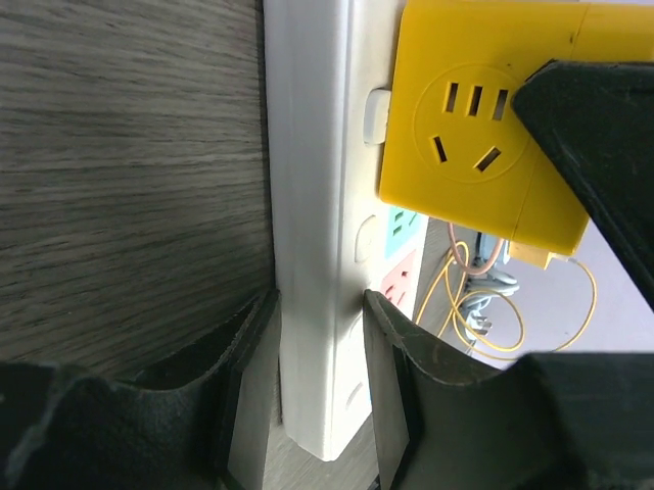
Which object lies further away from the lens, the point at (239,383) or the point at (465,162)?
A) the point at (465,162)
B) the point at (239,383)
A)
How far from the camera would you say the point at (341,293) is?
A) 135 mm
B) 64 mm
A)
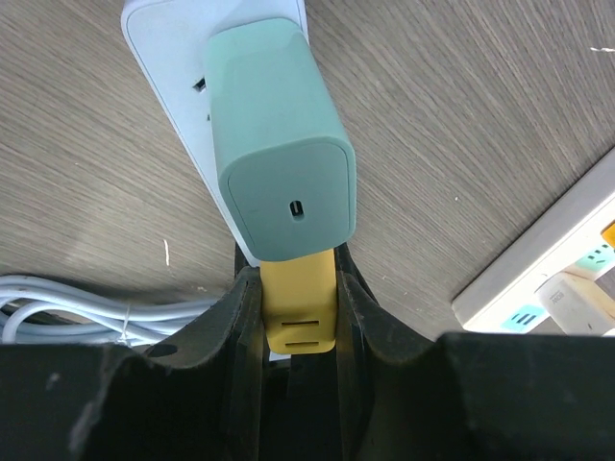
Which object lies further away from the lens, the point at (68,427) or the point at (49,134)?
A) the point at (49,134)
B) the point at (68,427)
A)
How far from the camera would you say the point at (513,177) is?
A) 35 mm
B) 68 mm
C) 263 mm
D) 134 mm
C)
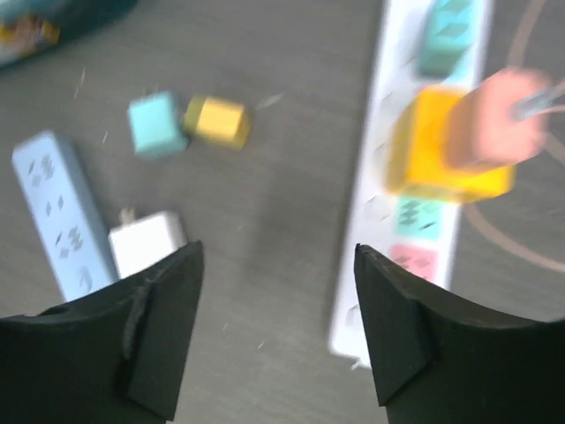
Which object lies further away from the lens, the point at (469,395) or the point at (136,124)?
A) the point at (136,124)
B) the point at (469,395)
A)
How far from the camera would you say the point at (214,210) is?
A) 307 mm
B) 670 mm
A)
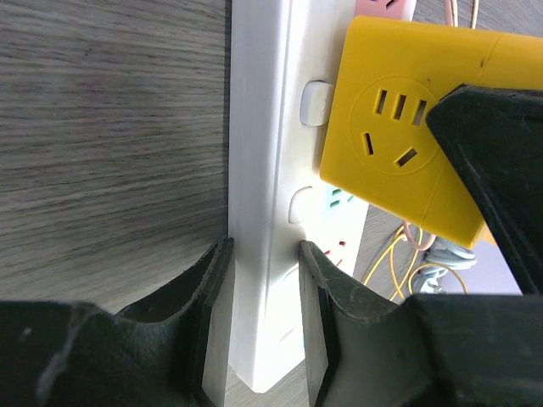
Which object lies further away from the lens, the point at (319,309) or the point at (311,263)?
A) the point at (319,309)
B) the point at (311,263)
B)
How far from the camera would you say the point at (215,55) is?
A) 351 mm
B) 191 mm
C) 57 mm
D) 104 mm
D)
